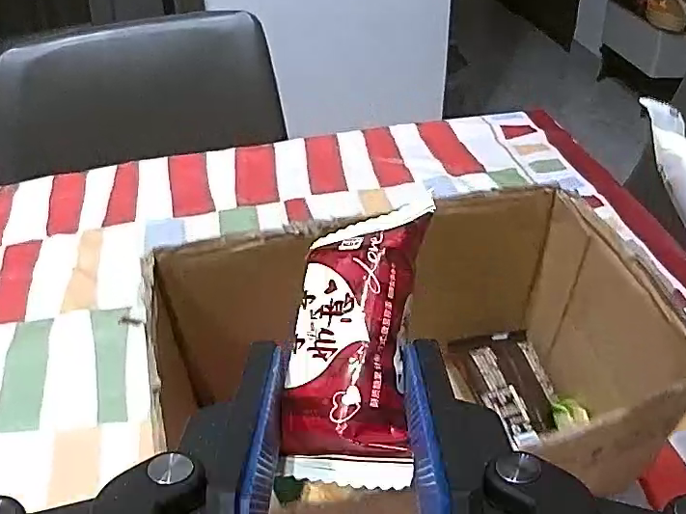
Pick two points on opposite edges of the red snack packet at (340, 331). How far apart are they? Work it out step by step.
True size ≈ 2.1 cm
Edge pixels: (295, 327), (400, 338)
Size in pixels = √((400 − 295)² + (338 − 327)²) = 106 px
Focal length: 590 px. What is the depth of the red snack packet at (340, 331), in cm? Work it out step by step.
Distance from the camera = focal length × true size ÷ size in pixels = 590 × 2.1 ÷ 106 = 11.7 cm
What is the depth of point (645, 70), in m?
2.10
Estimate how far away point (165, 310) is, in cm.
28.5
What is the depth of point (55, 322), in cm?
43.1
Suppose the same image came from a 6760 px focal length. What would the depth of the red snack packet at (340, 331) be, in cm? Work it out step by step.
Distance from the camera = focal length × true size ÷ size in pixels = 6760 × 2.1 ÷ 106 = 133.9 cm
